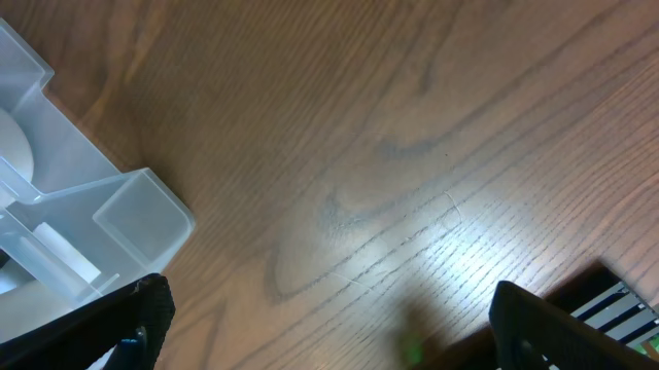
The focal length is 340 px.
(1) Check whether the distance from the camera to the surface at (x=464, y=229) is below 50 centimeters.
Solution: yes
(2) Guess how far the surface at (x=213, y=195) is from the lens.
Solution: approx. 28.6 centimeters
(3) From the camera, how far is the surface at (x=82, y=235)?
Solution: approx. 31.0 centimeters
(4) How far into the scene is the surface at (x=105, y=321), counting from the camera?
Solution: approx. 7.0 centimeters
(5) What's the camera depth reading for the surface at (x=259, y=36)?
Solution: approx. 24.2 centimeters
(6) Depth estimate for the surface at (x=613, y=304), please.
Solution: approx. 25.8 centimeters
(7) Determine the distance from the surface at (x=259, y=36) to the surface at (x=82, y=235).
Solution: approx. 24.8 centimeters
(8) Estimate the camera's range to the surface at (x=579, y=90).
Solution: approx. 23.0 centimeters
